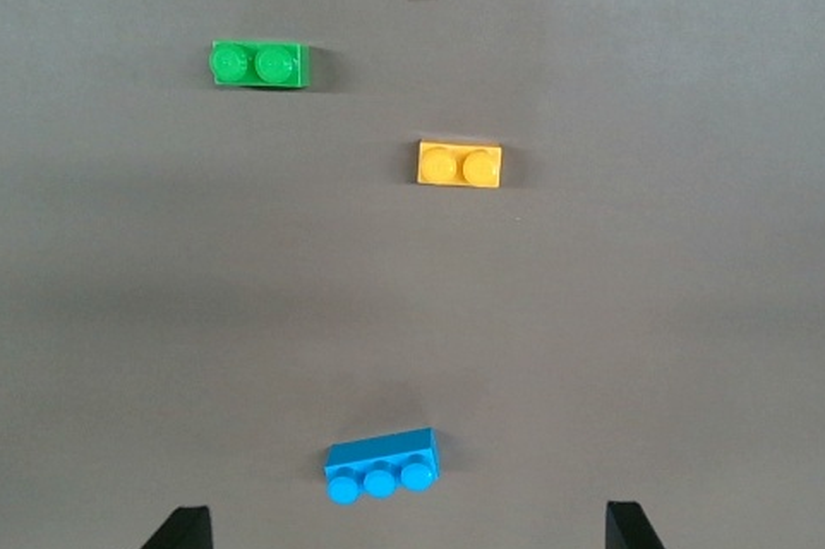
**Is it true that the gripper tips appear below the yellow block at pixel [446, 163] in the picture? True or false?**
True.

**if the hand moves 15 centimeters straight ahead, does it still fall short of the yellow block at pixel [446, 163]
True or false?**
True.

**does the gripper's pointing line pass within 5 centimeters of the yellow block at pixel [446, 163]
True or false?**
False.

